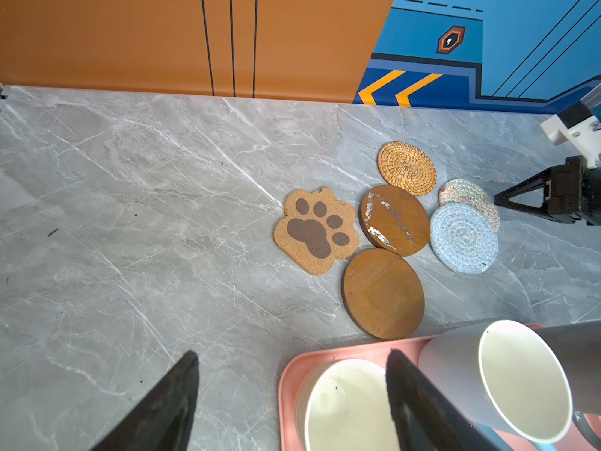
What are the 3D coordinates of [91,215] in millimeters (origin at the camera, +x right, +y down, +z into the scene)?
(-261, -12, 308)

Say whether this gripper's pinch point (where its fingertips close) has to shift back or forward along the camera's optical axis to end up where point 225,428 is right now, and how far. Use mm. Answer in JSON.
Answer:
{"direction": "forward", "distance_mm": 155}

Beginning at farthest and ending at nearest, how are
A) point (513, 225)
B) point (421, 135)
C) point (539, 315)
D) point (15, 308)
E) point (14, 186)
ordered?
1. point (421, 135)
2. point (513, 225)
3. point (539, 315)
4. point (14, 186)
5. point (15, 308)

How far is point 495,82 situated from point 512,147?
13.4 cm

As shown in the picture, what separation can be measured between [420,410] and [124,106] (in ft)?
1.62

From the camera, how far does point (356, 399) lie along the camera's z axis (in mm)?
263

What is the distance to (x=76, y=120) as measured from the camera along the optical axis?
1.177 feet

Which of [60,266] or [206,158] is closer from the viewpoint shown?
[60,266]

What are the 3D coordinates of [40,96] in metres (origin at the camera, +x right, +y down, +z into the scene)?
(-0.390, -0.181, 0.364)

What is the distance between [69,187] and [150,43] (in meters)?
0.23

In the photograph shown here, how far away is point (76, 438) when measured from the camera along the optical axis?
225mm

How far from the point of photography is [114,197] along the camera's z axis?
1.057 ft

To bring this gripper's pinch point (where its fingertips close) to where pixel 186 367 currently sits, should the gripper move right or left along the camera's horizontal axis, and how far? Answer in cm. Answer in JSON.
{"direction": "left", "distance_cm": 3.5}

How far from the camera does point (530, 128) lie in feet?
1.87

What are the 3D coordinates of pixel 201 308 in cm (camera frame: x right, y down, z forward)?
(-11.4, 8.9, 28.9)

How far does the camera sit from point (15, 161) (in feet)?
1.04

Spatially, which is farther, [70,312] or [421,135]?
[421,135]

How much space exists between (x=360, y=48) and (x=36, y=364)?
577 mm

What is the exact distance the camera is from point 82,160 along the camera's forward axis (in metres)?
0.34

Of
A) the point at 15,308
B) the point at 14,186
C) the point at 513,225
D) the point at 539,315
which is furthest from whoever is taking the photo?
the point at 513,225

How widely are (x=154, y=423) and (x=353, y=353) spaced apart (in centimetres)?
27.0

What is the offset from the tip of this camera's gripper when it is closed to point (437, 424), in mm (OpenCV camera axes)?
(38, -3, -30)

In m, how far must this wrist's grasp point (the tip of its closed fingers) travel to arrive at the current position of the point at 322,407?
0.22

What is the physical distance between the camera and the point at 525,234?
43.3cm

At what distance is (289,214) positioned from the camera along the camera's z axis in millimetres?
353

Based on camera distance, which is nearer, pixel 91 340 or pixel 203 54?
pixel 91 340

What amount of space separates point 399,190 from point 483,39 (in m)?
0.31
